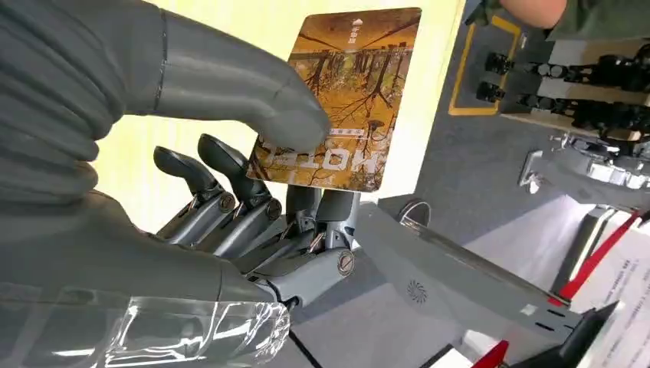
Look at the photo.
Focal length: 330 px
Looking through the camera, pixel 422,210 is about 2.302 m away.
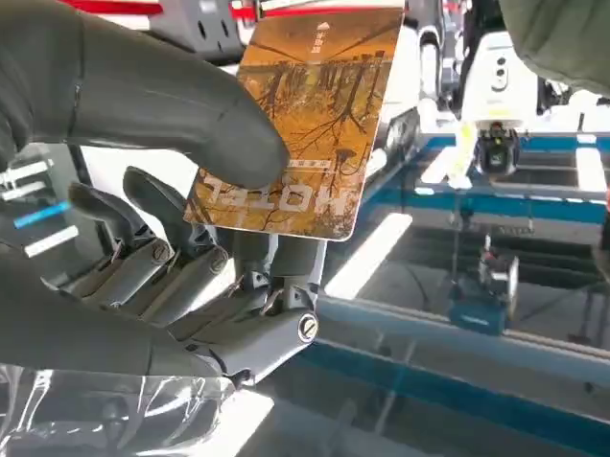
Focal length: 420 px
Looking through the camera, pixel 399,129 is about 4.703 m away.
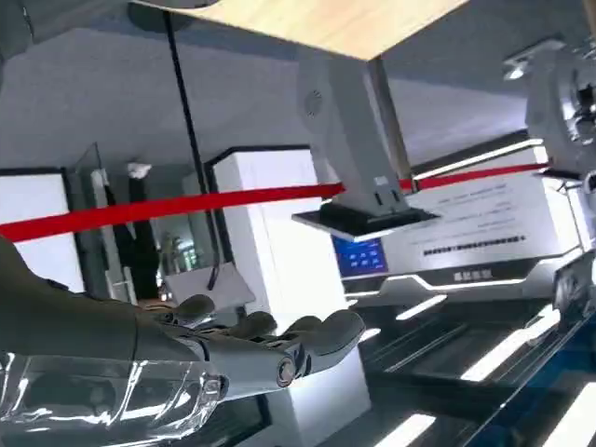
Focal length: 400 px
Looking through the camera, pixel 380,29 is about 0.569 m away.
